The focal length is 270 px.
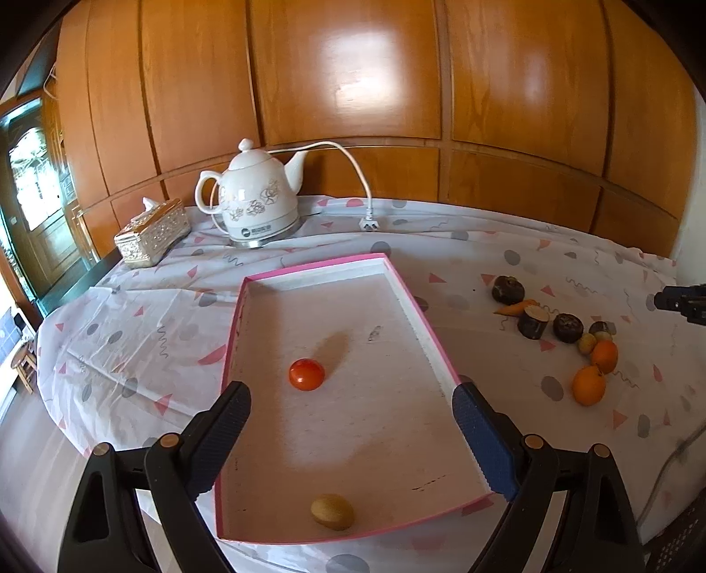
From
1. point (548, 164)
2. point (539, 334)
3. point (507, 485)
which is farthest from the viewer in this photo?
point (548, 164)

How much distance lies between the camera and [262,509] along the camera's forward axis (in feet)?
0.492

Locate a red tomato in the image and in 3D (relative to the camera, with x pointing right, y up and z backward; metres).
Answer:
[307,373], at (-0.037, -0.056, -0.222)

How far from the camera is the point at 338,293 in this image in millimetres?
335

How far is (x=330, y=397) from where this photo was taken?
8.89 inches

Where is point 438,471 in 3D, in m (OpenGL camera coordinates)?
(0.065, -0.122, -0.167)

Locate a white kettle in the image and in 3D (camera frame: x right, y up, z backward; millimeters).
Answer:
(256, 199), at (-162, 186, -419)

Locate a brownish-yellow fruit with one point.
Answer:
(332, 511)

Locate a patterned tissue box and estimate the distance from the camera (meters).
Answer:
(152, 234), 0.464 meters

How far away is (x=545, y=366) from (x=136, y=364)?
19.27 inches

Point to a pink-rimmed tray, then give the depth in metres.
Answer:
[318, 267], 0.346 metres

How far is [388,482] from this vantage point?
165 millimetres

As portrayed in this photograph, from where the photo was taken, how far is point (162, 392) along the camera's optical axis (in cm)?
23.2

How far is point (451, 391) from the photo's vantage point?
8.02 inches

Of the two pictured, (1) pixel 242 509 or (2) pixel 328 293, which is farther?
(2) pixel 328 293

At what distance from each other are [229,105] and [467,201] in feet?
1.881

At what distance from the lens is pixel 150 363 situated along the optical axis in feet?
0.873

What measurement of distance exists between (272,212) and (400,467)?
17.01 inches

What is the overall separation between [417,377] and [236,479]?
178 mm

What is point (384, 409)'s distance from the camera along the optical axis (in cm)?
21.3

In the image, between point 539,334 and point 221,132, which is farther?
point 221,132

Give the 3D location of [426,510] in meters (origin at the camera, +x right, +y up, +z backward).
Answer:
(0.052, -0.141, -0.145)
